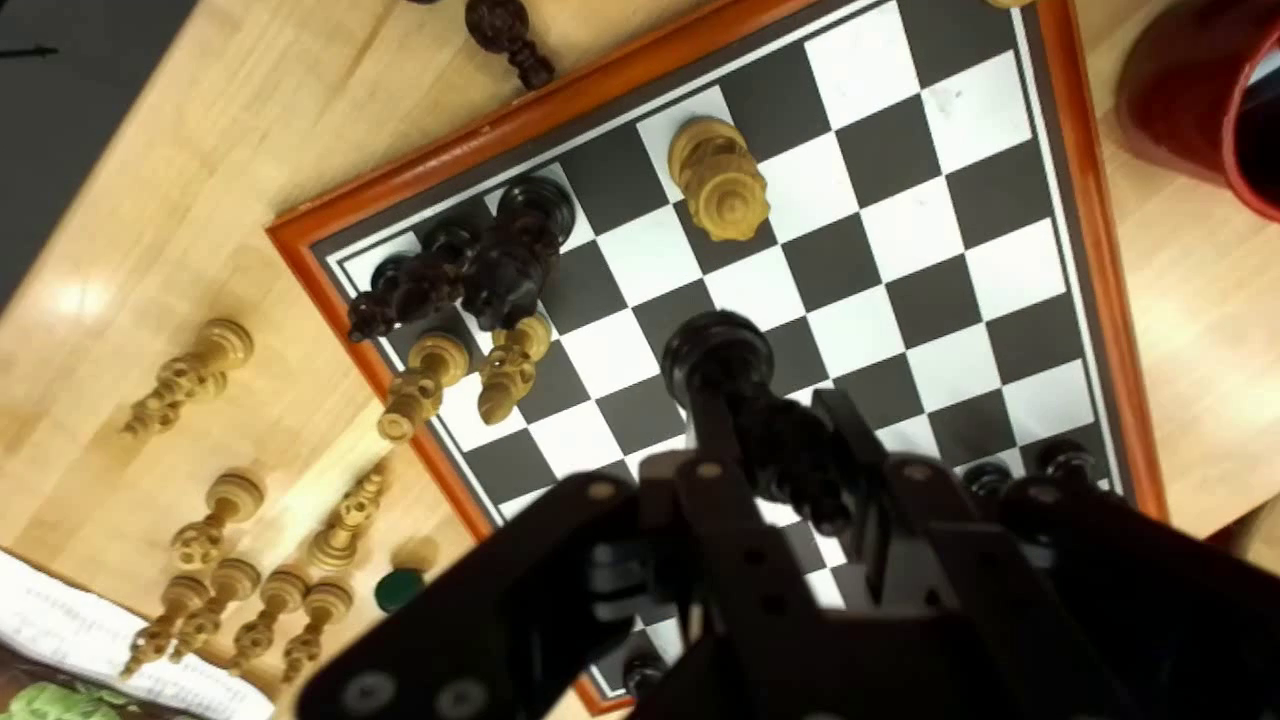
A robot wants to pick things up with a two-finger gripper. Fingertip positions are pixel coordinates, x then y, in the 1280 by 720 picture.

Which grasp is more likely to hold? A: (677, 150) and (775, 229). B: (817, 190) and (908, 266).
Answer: A

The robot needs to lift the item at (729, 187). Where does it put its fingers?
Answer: [[663, 211], [789, 161]]

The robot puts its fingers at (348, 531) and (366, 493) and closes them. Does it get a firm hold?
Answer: No

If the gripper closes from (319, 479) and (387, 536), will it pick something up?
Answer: Yes

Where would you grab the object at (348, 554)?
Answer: [[306, 488], [407, 533]]

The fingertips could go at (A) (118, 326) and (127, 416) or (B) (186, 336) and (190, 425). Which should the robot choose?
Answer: B

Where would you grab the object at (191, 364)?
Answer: [[153, 355], [220, 405]]

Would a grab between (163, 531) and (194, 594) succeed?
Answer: No

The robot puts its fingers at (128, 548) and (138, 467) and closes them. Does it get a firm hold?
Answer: No

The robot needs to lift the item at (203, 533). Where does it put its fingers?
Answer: [[206, 474], [228, 564]]

